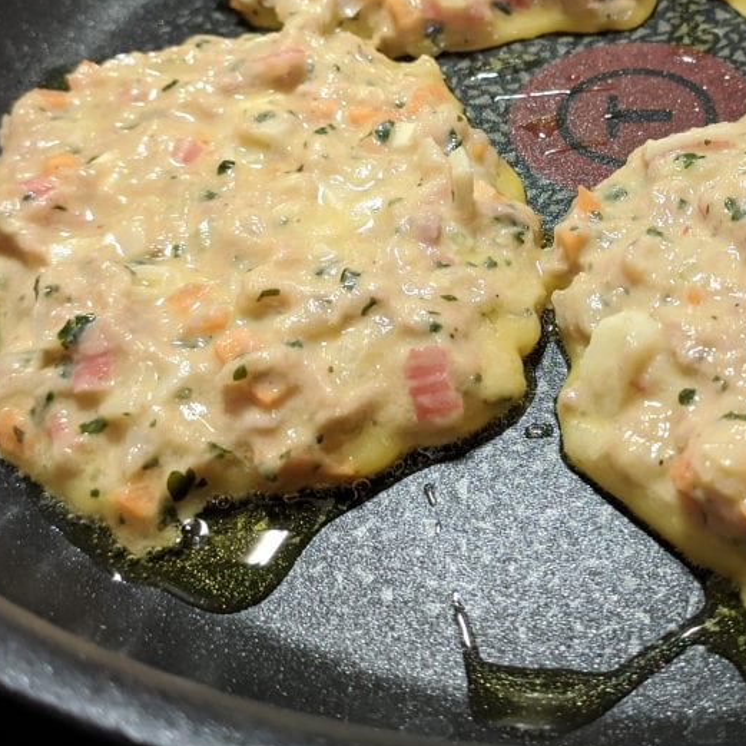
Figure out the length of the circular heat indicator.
4.1 cm
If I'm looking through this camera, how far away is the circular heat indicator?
30.8 cm
